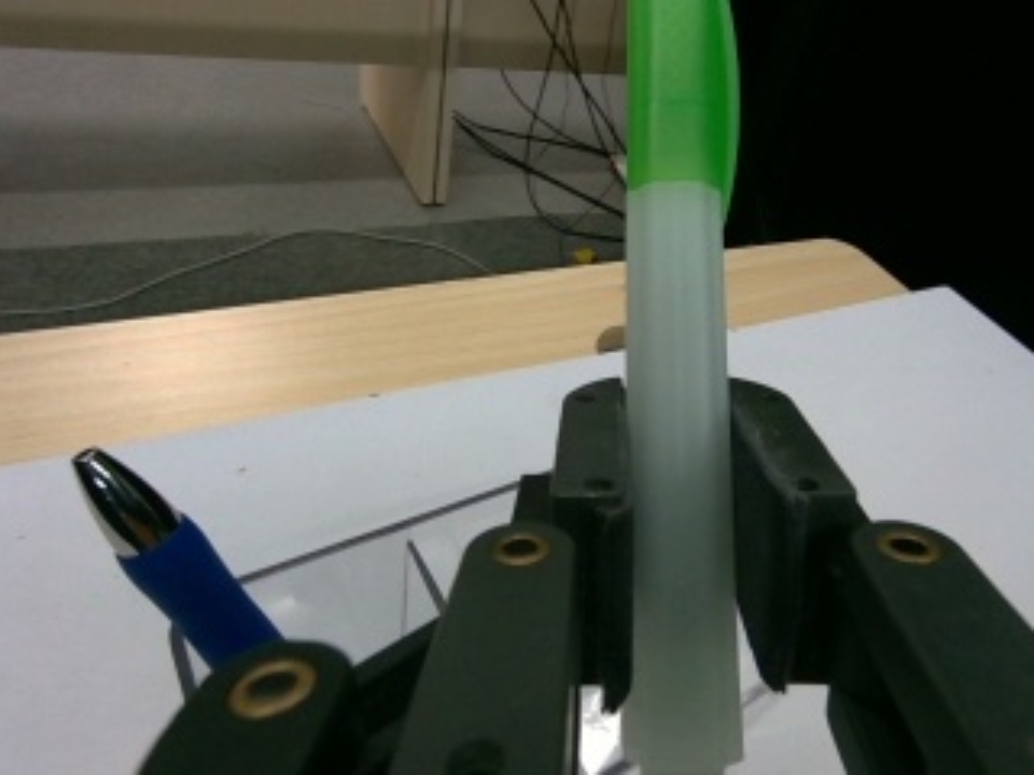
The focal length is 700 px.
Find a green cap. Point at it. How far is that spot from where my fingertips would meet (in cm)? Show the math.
Where the fingertips would meet: at (673, 434), depth: about 11.4 cm
Green cap: at (680, 98), depth: about 9.8 cm
Forward = object depth - fingertip depth = 9.8 - 11.4 = -1.6 cm
Right of the fingertips: about 0.0 cm
Down from the fingertips: about -4.8 cm
Total distance = sqrt(forward^2 + right^2 + down^2) = sqrt((-1.6)^2 + 0.0^2 + (-4.8)^2) = 5.1 cm
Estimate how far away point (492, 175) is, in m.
1.856
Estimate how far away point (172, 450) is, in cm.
26.0
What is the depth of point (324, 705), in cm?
5.3
